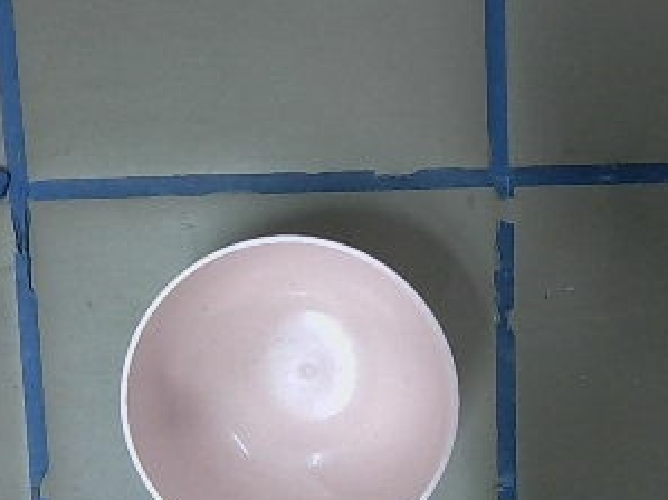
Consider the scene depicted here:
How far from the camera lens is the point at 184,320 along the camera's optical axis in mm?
497

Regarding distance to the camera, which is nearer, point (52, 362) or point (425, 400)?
point (425, 400)

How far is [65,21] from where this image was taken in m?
0.519

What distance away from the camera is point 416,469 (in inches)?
19.20

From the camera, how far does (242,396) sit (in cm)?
52.2

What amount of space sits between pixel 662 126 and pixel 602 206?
49 mm

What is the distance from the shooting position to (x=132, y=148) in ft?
1.714

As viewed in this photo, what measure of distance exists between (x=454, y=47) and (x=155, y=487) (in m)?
0.251

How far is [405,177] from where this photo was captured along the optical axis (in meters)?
0.513

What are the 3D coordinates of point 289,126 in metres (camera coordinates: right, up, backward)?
(-0.022, 0.061, -0.515)

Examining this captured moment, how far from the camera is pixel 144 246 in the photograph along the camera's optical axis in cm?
52.7

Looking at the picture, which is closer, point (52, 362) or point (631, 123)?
point (631, 123)

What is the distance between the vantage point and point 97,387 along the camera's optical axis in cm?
53.6

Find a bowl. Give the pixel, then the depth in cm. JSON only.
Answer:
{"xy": [291, 402], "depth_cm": 52.2}

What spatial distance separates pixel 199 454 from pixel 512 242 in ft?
0.608

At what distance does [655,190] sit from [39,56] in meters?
0.309

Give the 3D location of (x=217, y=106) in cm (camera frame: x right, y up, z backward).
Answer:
(-5.6, 7.0, -51.7)
